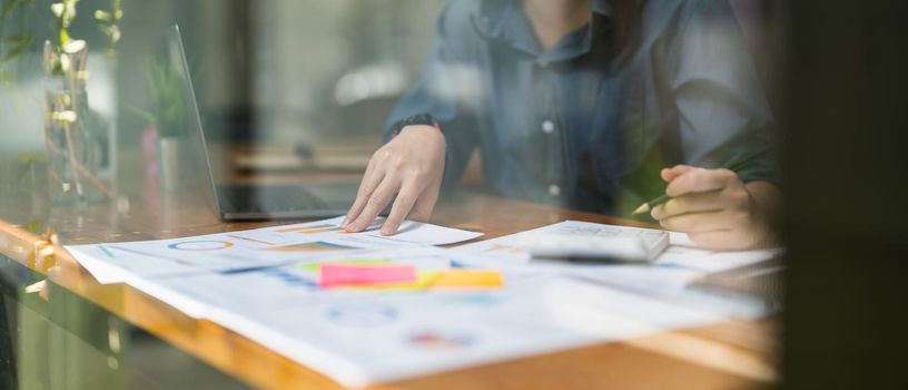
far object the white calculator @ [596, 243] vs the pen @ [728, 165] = pen
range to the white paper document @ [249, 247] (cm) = 99.2
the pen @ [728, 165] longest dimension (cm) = 13.2
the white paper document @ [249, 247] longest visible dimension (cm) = 31.6
